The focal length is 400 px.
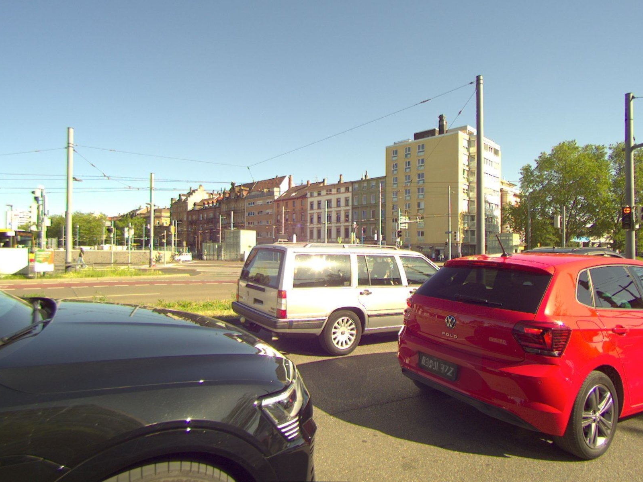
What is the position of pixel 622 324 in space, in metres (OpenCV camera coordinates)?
(2.36, 0.63, 3.20)

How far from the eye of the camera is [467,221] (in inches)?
2983

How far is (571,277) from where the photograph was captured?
3.18 m

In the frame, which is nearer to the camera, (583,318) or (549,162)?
(583,318)

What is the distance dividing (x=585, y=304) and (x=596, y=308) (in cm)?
19

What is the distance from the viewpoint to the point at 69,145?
1940cm

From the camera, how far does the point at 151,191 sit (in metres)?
30.8

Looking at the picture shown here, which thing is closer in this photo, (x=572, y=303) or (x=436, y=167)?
(x=572, y=303)

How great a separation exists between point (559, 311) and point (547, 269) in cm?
36

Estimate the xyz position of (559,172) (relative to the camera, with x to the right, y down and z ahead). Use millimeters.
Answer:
(39233, -10971, 67065)

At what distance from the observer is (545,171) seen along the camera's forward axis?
226 ft

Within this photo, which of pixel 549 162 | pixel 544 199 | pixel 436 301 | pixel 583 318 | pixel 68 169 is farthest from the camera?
pixel 549 162

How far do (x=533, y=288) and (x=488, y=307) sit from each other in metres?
0.34

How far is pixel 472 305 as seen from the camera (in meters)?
3.20

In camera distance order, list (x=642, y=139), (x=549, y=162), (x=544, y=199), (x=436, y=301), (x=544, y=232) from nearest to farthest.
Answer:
(x=436, y=301)
(x=642, y=139)
(x=544, y=232)
(x=544, y=199)
(x=549, y=162)

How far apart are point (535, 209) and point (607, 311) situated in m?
74.5

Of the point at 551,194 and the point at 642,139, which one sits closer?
the point at 642,139

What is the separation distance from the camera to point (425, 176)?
7667cm

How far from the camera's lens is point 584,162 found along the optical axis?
61.2m

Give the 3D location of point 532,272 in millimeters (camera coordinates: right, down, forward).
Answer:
(1652, 239, 3173)

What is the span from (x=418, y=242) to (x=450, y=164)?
15050 millimetres

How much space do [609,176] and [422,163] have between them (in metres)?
33.8

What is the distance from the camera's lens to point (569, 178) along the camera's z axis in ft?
213
